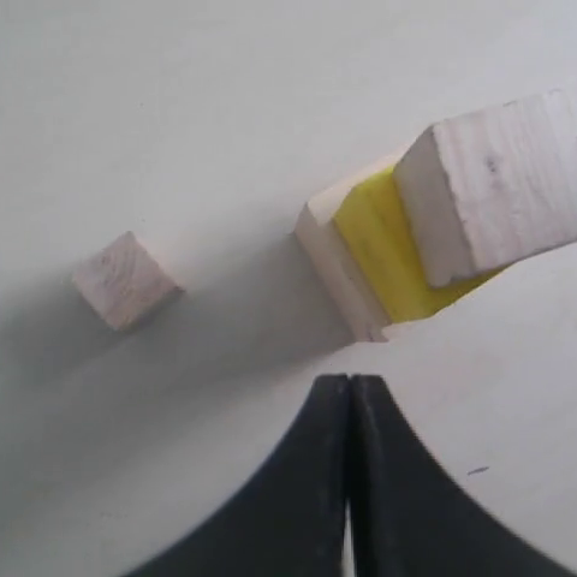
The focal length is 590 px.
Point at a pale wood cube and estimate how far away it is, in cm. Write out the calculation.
Location: (497, 183)
Opposite edges: (470, 113), (521, 259)
Span in the image = sqrt((521 - 470)^2 + (259 - 113)^2) = 155 px
Actual span: about 4.9 cm
Distance = focal length * actual span / span in the image = 590 * 4.9 / 155 = 18.7 cm
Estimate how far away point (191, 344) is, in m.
0.35
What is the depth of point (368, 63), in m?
0.39
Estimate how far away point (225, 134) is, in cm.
36.5
